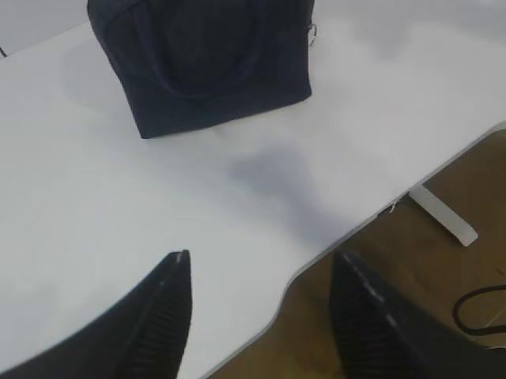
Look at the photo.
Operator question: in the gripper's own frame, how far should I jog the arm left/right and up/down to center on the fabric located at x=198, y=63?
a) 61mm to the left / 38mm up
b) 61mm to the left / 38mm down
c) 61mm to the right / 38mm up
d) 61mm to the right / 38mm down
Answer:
a
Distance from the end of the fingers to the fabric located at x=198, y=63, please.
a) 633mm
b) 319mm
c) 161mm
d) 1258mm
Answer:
b
